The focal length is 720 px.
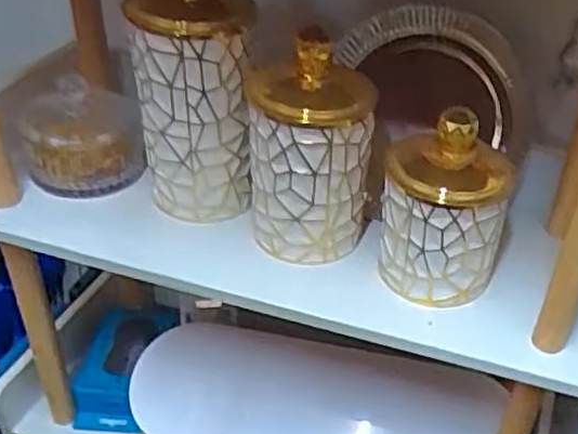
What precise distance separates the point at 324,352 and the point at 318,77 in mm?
355

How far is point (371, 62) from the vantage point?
0.77 meters

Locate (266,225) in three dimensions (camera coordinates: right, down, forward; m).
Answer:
(-0.016, 0.008, 0.636)

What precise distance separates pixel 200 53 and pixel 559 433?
0.72m

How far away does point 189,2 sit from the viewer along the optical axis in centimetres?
63.0

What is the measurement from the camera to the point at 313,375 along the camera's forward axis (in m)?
0.84

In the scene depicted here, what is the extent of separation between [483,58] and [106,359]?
0.57m

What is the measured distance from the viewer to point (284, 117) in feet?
1.85

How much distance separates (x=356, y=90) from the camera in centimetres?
57.3

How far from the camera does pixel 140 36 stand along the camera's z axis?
2.019 ft

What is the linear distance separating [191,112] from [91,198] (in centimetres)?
16.3

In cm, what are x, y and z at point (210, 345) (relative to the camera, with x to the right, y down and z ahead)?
(-8.6, 14.9, 84.8)

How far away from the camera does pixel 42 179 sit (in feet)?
2.40

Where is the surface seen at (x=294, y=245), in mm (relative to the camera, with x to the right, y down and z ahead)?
(8, 25, 633)

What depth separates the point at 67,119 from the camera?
0.72 m

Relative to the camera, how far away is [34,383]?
34.64 inches

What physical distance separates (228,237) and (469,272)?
22.3 cm
